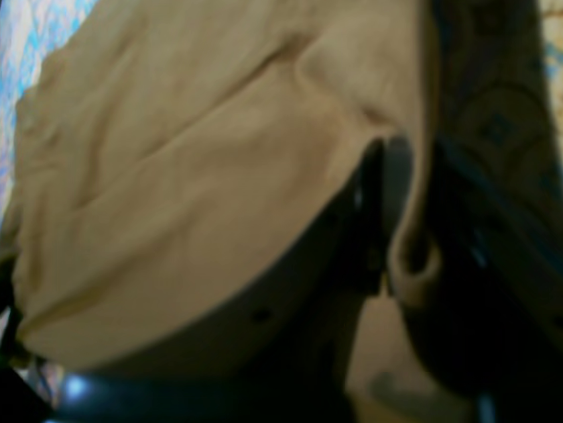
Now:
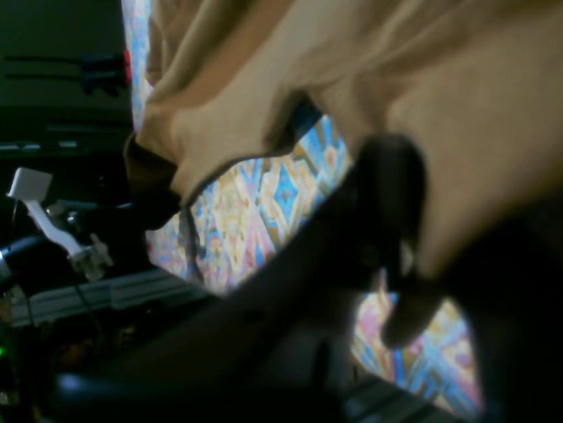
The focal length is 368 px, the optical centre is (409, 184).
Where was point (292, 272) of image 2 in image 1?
on the gripper
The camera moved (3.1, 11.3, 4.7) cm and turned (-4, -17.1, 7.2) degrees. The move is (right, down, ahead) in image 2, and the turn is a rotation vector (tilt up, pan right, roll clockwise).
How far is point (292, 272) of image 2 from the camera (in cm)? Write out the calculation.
Same point in image 1: it moves with the camera, so can't triangulate
Depth by eye ~ 6.6 cm
